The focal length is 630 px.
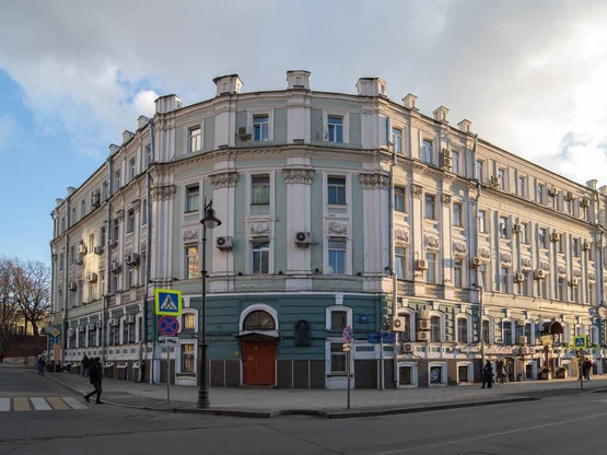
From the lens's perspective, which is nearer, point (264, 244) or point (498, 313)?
point (264, 244)

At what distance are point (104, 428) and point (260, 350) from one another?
14.8m

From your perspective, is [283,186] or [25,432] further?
[283,186]

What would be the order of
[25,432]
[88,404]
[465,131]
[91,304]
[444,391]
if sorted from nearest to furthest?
[25,432]
[88,404]
[444,391]
[465,131]
[91,304]

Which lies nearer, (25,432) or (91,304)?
(25,432)

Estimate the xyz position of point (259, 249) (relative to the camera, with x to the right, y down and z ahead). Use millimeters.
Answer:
(-2101, 1076, 30186)

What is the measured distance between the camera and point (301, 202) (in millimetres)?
29937

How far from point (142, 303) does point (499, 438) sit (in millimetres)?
24576

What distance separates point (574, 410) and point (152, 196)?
23.0 metres

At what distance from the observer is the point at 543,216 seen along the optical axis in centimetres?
4298

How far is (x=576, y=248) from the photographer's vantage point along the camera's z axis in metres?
46.7

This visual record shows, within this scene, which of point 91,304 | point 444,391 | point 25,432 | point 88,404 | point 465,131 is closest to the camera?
point 25,432

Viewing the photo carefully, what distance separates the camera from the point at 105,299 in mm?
40583

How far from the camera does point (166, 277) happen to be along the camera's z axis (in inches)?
1266

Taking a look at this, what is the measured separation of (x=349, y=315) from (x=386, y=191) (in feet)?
21.2

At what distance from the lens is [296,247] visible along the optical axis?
29.6m

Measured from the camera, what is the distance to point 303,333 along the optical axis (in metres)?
28.8

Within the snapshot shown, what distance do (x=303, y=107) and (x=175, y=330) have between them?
47.0ft

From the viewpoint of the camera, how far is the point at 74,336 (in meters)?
48.9

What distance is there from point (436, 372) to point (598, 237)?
78.9 ft

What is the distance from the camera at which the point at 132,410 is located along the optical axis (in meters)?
19.3

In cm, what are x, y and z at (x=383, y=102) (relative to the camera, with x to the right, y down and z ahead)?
(400, -628, 3152)

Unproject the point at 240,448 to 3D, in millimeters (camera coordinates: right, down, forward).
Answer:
(-1183, 4131, 11726)
